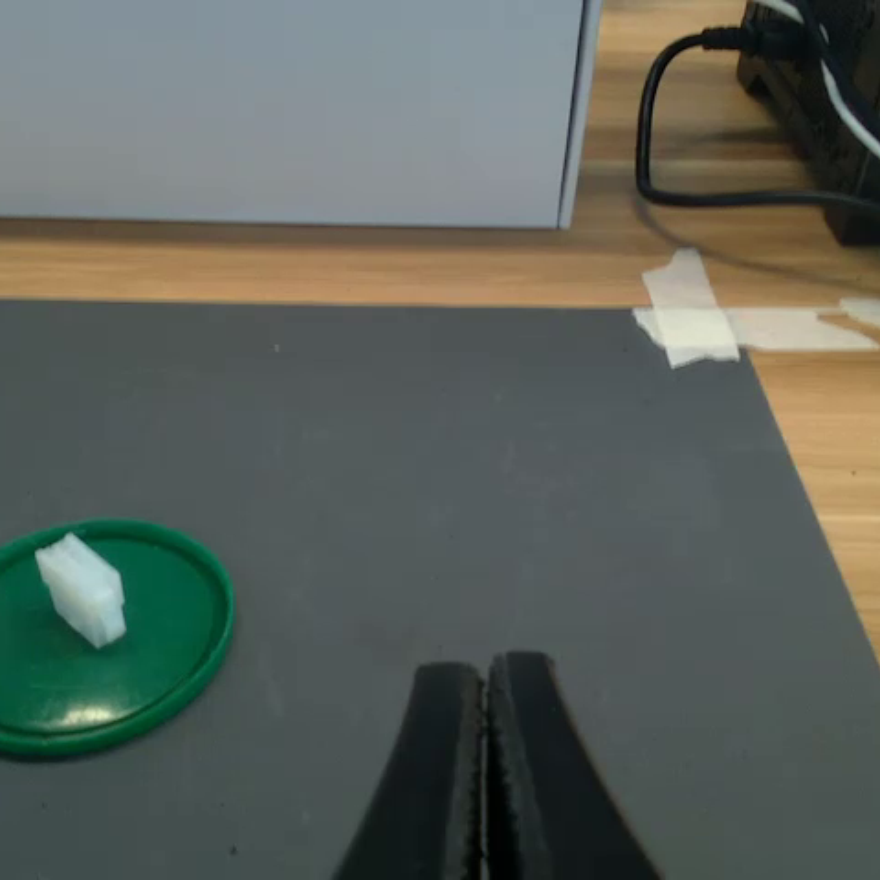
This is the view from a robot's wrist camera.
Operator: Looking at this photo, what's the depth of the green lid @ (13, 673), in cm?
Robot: About 32.2 cm.
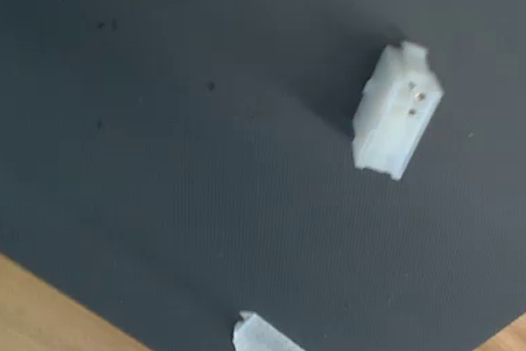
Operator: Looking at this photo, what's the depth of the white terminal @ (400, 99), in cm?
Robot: About 19.7 cm.
